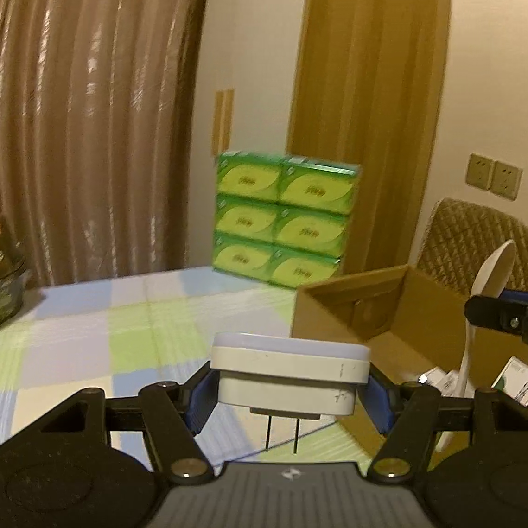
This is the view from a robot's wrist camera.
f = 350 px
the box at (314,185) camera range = 0.598 m.
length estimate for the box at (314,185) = 0.135 m.
